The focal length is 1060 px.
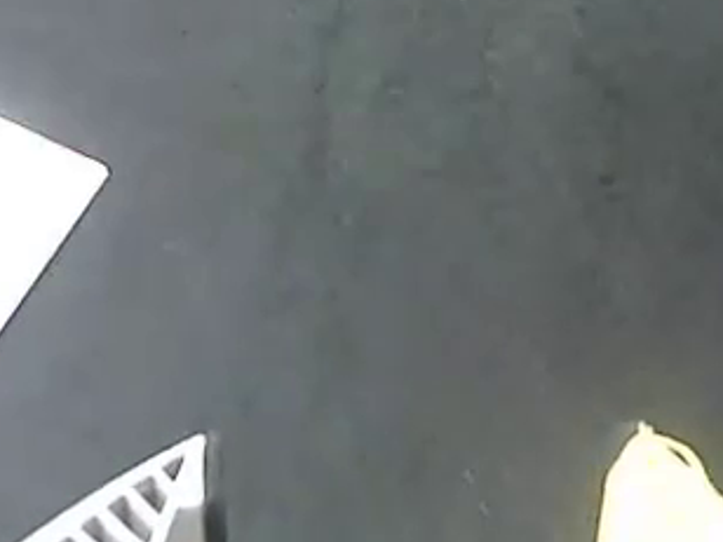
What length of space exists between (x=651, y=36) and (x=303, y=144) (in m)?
0.085

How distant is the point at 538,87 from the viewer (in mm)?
256

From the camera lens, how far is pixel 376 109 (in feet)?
0.877

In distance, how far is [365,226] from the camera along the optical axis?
0.254 metres

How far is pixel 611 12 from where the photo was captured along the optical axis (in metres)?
0.257

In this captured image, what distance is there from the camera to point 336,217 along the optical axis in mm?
258

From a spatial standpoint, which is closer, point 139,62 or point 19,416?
point 19,416

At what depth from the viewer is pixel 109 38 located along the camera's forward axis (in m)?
0.308

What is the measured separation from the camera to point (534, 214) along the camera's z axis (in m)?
0.243

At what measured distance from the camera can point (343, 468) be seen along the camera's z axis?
0.231 metres

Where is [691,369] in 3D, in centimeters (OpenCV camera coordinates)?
(6.6, 2.0, 22.1)

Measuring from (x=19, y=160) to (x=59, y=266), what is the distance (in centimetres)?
4.1

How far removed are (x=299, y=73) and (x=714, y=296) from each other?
0.119 metres

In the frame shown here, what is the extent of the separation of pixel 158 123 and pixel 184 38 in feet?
0.090

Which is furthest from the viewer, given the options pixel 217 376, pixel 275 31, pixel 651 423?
pixel 275 31

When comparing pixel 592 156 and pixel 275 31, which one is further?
pixel 275 31

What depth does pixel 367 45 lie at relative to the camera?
0.276 meters

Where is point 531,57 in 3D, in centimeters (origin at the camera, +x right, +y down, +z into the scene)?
(4.0, -5.1, 26.0)

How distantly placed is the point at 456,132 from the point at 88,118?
10.8 cm

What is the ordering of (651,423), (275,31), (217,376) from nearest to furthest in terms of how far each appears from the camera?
(651,423) < (217,376) < (275,31)

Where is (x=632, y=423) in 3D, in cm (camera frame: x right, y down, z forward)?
(5.4, 3.1, 22.0)

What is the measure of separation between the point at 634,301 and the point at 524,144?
46 mm

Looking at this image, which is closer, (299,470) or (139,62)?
(299,470)
